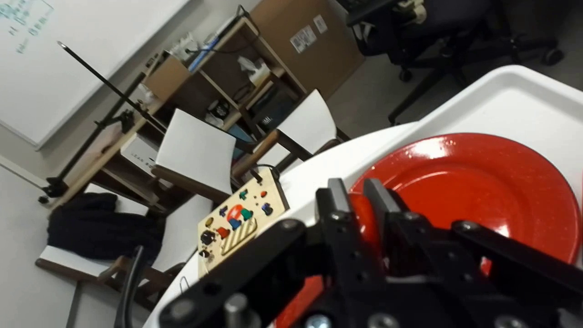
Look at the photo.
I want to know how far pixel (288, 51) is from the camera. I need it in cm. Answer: About 226.4 centimetres from the camera.
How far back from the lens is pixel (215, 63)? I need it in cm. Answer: The depth is 205.9 centimetres.
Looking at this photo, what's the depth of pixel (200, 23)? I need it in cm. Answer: The camera is 224.1 centimetres from pixel (200, 23).
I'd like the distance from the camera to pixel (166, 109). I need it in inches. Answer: The camera is 81.6 inches from pixel (166, 109).
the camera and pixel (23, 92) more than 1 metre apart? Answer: Yes
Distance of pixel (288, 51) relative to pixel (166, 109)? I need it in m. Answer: That's roughly 0.884 metres.
